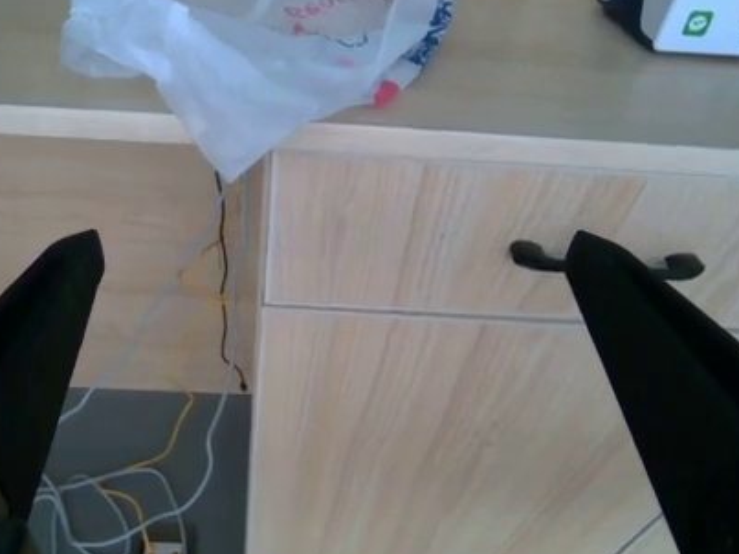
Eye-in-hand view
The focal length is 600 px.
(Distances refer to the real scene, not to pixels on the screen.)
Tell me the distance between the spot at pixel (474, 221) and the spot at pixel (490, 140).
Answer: Roughly 2.2 in
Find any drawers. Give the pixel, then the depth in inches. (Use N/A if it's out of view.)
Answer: (479, 281), 16.6 in
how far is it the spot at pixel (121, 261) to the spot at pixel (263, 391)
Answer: Roughly 23.1 in
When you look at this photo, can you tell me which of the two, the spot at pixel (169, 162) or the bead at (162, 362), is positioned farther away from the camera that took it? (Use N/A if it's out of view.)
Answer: N/A
